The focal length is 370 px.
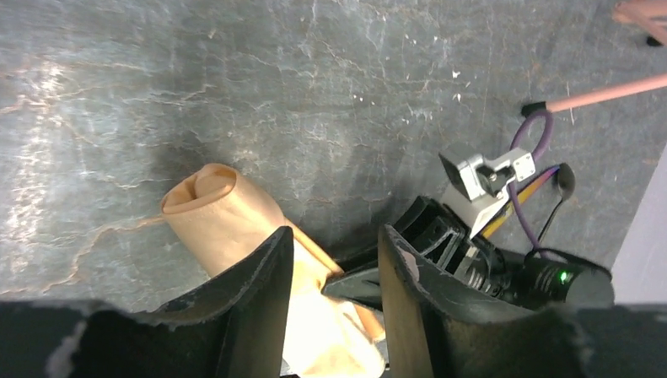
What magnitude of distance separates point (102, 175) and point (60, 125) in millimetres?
39

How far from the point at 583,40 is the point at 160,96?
0.513m

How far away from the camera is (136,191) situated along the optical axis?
26.2 centimetres

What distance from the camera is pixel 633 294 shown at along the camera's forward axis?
719mm

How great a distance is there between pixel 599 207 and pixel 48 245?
29.78 inches

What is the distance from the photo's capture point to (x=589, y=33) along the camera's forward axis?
469 mm

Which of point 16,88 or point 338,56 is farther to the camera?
point 338,56

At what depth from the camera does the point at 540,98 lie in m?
0.458

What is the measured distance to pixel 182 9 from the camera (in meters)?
0.244

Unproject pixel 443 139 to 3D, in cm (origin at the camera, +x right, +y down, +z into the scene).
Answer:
(11.9, -5.4, 39.4)

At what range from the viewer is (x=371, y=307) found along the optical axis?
1.045ft

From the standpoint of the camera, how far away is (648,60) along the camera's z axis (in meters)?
0.565

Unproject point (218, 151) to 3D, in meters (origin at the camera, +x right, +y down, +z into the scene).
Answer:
(-0.089, -0.029, 0.282)

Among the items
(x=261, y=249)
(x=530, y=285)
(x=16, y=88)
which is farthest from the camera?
(x=530, y=285)

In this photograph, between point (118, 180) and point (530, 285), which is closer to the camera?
point (118, 180)

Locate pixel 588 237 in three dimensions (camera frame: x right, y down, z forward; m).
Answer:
(0.453, 0.086, 0.637)

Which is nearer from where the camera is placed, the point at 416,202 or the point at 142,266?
the point at 142,266

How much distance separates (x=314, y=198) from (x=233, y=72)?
0.129 metres

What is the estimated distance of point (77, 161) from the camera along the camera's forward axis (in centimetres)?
23.9

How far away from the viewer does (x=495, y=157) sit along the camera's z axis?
447mm

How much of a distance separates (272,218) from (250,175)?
2.41 inches

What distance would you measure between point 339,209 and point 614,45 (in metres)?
0.478

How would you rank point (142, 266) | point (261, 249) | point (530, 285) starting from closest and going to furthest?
point (261, 249) < point (142, 266) < point (530, 285)
